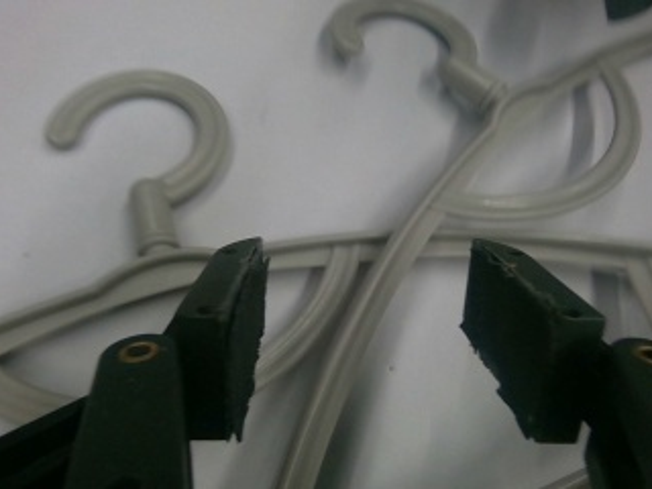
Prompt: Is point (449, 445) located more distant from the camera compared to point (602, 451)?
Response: Yes

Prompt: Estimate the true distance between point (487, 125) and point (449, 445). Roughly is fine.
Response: 12 centimetres

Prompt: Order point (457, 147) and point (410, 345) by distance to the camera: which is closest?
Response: Point (410, 345)

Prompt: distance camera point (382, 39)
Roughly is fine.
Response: 20 centimetres

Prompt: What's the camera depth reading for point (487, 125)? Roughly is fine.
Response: 18 centimetres

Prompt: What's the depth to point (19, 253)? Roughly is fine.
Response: 15 centimetres

